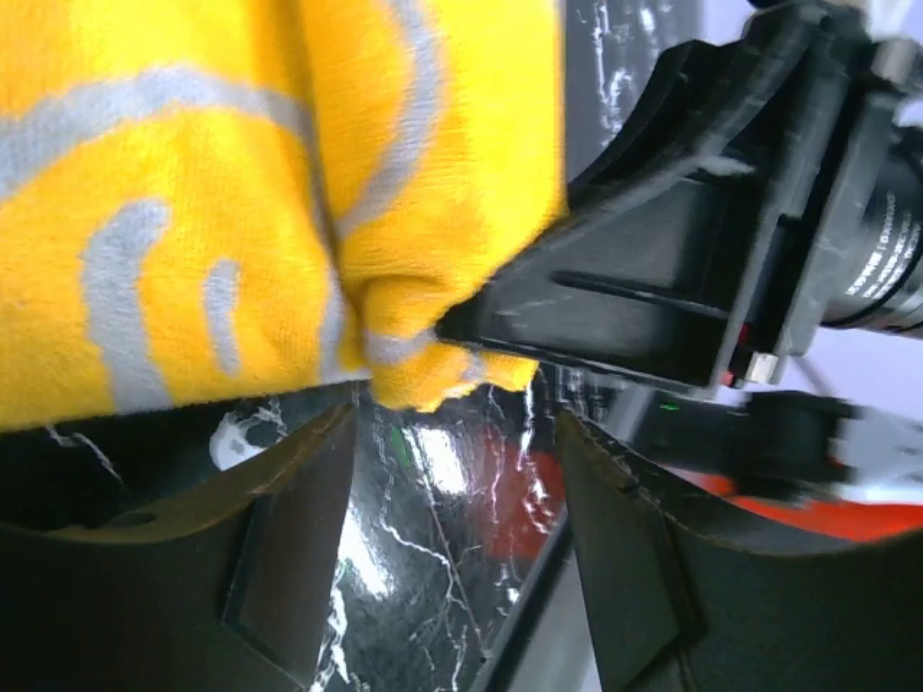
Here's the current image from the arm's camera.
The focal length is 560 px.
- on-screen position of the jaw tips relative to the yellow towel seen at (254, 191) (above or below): Below
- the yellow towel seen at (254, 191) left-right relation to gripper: Left
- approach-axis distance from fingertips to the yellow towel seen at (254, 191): 1.7 cm
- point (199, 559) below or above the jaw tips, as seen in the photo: Below
